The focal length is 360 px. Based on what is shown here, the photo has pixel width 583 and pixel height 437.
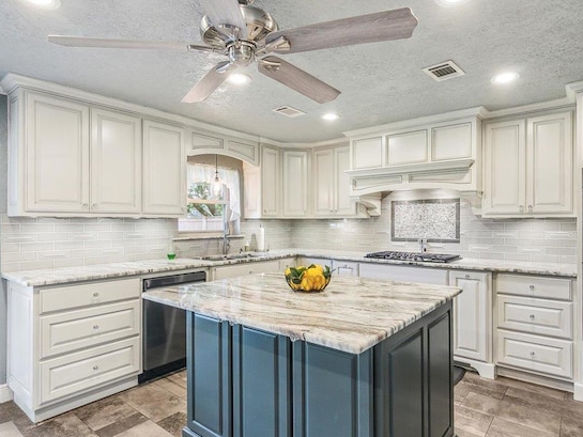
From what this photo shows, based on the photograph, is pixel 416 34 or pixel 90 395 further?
pixel 90 395

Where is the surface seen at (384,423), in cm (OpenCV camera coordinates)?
(39, 86, 149)

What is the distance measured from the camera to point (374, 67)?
2585mm

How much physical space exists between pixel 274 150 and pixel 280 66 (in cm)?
326

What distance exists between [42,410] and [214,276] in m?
1.65

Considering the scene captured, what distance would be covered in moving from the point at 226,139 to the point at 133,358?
257cm

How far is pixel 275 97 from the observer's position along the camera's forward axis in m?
3.26

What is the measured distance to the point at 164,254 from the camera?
4.02 m

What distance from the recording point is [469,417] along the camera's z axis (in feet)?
8.35

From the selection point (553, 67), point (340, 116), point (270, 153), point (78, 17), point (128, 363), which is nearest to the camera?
point (78, 17)

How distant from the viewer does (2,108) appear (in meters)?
3.05

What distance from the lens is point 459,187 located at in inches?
141

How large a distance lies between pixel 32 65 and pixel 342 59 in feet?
7.15

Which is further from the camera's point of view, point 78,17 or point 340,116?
point 340,116

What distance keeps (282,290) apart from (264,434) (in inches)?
30.0

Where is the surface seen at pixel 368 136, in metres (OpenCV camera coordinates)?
(0.92, -0.98, 4.25)

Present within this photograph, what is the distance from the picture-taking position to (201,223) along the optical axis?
4478mm

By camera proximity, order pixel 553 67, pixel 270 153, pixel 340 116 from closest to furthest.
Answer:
pixel 553 67 < pixel 340 116 < pixel 270 153

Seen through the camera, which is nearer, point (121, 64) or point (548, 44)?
point (548, 44)

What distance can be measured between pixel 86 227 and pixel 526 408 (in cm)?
403

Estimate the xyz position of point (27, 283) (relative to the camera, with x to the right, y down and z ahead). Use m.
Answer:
(-1.83, 0.45, 2.62)

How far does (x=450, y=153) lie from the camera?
3631 mm

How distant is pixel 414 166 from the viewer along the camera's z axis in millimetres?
3836
